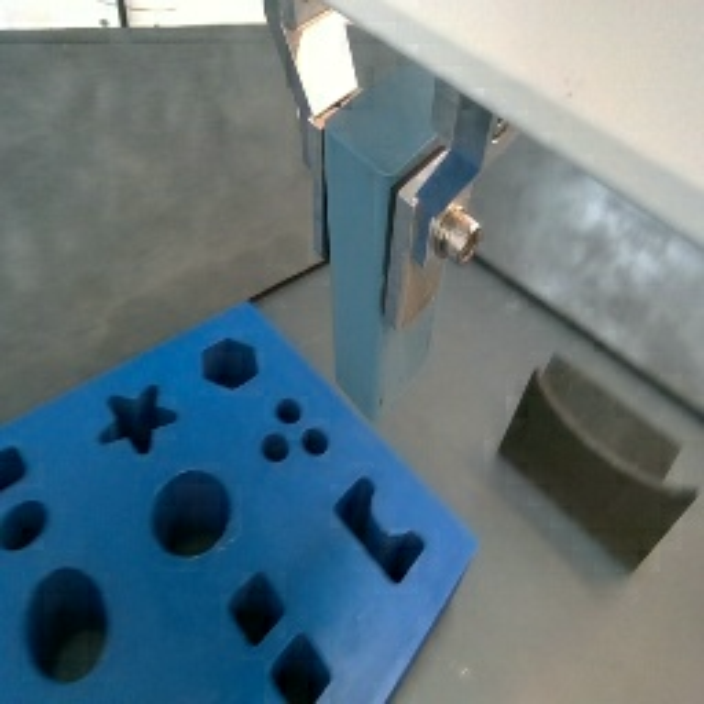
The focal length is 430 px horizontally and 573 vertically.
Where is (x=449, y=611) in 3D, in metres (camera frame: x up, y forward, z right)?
(-0.129, 0.287, 0.071)

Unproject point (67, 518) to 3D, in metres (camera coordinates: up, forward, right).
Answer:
(-0.065, 0.225, -0.146)

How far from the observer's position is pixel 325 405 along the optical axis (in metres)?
0.308

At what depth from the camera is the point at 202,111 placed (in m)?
0.416

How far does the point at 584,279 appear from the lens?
0.530 m

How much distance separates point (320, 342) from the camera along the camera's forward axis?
430 millimetres

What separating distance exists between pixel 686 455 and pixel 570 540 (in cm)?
18.9

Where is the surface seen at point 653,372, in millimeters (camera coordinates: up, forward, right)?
(-15, 486, 352)

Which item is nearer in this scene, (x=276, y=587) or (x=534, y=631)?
(x=276, y=587)

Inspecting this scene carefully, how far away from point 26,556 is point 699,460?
0.557m

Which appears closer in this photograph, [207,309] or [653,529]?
[653,529]

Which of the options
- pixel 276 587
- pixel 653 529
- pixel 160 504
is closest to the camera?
pixel 276 587

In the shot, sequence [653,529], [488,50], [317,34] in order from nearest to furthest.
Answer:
[488,50]
[317,34]
[653,529]

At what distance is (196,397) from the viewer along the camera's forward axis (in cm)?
29.1

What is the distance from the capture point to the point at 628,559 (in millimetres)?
330

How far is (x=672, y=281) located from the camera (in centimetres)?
49.5

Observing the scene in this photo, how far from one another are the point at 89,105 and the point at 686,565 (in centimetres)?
56.2

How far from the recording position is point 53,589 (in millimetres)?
213

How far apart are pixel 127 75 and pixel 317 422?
287 mm

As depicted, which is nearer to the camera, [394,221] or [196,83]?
[394,221]

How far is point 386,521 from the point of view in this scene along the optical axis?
26.0 centimetres

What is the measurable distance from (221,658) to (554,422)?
0.889 feet

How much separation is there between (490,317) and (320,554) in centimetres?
35.3
